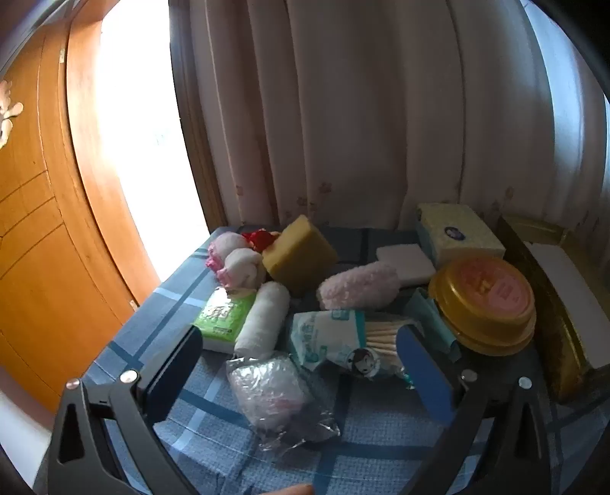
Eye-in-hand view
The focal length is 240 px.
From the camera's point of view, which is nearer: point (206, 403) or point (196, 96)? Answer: point (206, 403)
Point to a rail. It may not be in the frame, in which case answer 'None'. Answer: None
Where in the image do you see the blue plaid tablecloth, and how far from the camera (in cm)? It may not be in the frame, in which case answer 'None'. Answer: (191, 301), 24.7 cm
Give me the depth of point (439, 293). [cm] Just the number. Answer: 16.4
